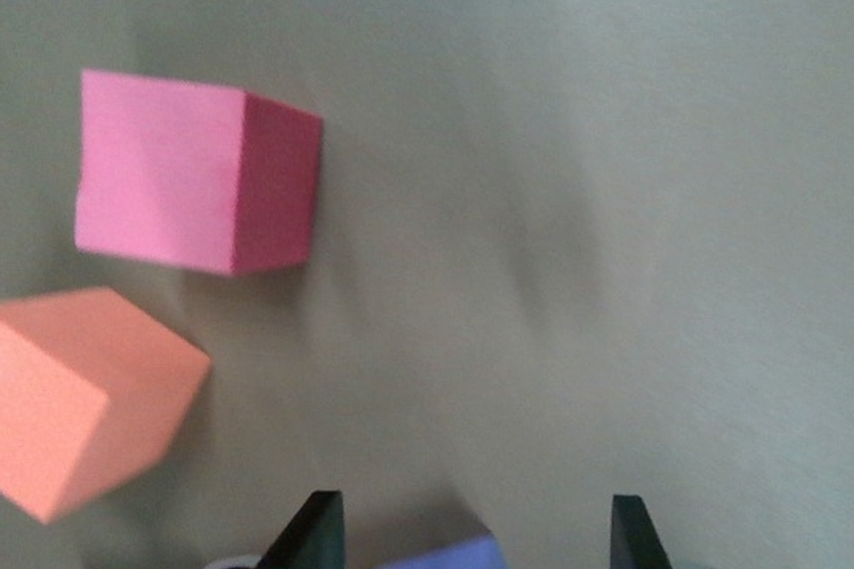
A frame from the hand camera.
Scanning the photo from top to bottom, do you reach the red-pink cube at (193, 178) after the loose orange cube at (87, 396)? no
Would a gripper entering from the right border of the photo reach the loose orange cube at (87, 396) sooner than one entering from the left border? no
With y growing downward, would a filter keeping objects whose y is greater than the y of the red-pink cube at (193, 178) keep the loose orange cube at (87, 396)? yes
